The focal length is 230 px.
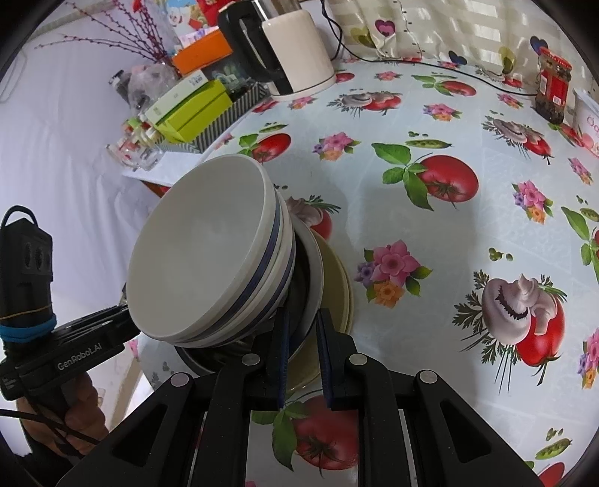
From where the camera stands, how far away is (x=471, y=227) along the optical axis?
0.518ft

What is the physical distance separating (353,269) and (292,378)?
0.323 feet

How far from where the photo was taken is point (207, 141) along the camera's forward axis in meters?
0.404

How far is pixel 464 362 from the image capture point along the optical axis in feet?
0.394

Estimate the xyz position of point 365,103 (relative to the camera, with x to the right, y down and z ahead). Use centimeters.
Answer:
(10.3, -23.3, 28.9)

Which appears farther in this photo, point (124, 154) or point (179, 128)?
point (124, 154)

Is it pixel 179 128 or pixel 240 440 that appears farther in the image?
pixel 179 128

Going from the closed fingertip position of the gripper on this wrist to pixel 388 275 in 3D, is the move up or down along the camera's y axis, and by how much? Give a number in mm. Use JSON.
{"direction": "up", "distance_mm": 20}

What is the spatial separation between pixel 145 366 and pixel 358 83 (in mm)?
571

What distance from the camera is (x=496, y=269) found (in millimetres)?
135

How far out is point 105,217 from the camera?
0.764m

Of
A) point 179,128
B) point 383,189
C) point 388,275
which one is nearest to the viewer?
point 388,275

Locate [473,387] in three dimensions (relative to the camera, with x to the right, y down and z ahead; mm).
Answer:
(125, 94, 108)

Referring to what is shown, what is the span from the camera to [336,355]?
3.18 inches

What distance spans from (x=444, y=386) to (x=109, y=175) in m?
1.169

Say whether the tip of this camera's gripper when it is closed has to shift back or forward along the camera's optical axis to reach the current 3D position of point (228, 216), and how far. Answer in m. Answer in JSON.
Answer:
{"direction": "forward", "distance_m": 0.023}

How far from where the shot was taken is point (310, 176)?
0.254 meters

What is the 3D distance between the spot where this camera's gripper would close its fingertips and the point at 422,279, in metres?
0.101

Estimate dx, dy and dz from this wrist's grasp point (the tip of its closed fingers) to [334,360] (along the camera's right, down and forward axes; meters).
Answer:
(0.012, 0.002, -0.052)

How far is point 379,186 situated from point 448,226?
79mm

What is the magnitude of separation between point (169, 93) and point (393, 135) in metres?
0.428

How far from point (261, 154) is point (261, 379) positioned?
312 millimetres

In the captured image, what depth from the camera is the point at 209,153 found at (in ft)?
1.301

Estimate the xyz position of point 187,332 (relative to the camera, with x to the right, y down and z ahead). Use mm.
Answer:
(-50, 35, 92)

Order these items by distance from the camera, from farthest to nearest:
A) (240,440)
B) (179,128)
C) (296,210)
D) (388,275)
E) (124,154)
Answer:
(124,154) > (179,128) > (296,210) > (388,275) > (240,440)

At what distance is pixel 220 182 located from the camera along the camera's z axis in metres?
0.143

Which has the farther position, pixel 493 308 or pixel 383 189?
pixel 383 189
